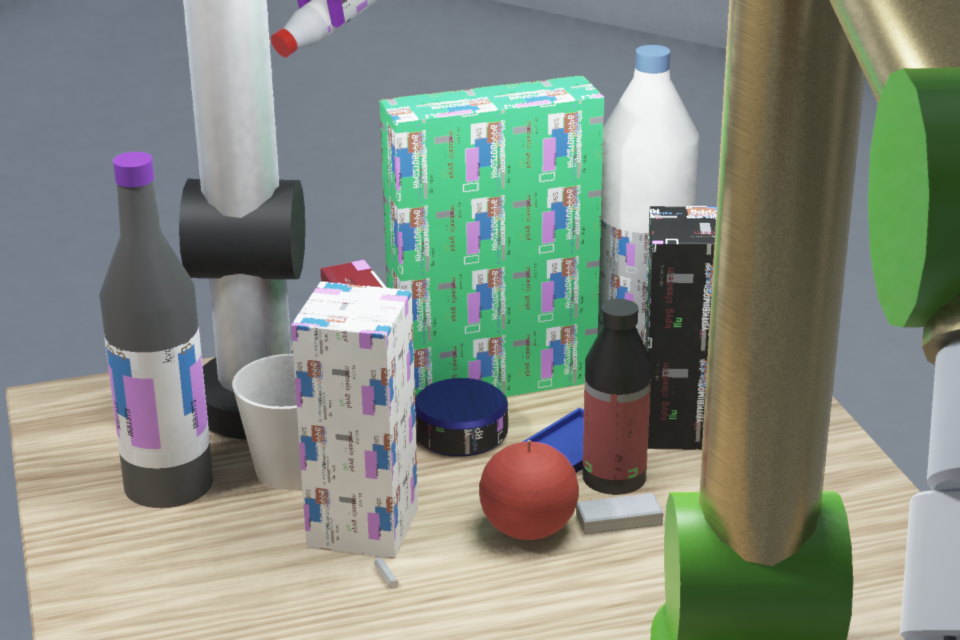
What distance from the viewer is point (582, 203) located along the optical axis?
5.126 ft

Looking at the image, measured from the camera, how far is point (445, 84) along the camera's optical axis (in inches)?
175.07

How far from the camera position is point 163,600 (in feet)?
4.493

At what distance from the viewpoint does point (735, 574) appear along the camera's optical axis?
3.912ft

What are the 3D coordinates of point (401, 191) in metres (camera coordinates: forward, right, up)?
(1.504, -0.067, 0.110)

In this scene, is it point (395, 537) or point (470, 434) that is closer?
point (395, 537)

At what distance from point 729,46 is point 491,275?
543mm

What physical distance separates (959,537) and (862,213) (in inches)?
123.85

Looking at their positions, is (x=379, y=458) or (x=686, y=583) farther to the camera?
(x=379, y=458)

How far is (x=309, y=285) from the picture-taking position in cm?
348.3

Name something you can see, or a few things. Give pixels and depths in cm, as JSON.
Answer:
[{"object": "block", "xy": [619, 513], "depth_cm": 144.2}, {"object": "box", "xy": [497, 229], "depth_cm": 154.9}]

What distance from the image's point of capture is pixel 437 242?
5.043 ft

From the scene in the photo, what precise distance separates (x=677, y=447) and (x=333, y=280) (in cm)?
33.8

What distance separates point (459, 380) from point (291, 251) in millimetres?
205

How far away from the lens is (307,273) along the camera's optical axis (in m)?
3.529

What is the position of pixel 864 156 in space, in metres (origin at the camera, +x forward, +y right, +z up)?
(4.022, 0.876, 0.373)

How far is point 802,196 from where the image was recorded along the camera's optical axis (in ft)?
3.485

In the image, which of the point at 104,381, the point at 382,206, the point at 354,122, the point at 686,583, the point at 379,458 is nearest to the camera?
the point at 686,583
